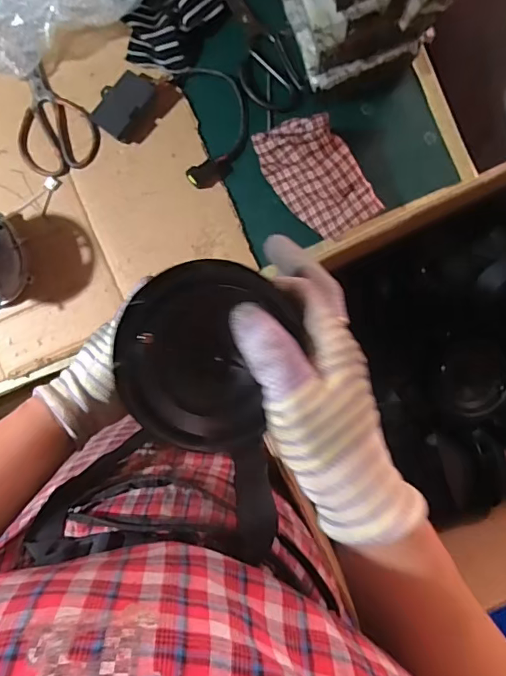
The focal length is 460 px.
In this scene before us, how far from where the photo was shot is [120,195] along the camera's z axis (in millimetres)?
624

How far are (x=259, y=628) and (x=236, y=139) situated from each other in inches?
23.00

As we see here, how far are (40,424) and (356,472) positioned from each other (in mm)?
255

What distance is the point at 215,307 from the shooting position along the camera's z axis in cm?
25.3

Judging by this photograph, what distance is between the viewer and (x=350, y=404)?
0.238m

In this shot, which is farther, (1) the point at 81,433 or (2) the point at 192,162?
(2) the point at 192,162

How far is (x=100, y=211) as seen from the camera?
62.3 centimetres

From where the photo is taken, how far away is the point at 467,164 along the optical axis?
647 millimetres

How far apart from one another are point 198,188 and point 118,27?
9.36 inches

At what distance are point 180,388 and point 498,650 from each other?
0.745ft

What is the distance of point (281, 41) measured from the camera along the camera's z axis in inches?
24.72

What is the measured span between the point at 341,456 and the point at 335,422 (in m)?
0.017

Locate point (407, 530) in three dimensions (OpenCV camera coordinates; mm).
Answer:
(79, 98, 239)

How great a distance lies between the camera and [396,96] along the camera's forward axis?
640 millimetres

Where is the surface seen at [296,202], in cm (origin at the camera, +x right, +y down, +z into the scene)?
(5.7, -17.9, 61.7)

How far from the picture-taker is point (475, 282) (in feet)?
1.960

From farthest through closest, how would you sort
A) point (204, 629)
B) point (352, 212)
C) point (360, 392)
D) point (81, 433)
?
point (352, 212) → point (81, 433) → point (360, 392) → point (204, 629)

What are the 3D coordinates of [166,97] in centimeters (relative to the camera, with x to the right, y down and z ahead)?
(-11.5, -31.9, 61.5)

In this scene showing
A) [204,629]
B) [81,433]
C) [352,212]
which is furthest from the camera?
[352,212]

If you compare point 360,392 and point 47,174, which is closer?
point 360,392

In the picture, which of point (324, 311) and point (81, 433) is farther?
point (81, 433)

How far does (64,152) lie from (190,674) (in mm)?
625

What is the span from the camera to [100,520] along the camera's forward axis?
1.104 feet
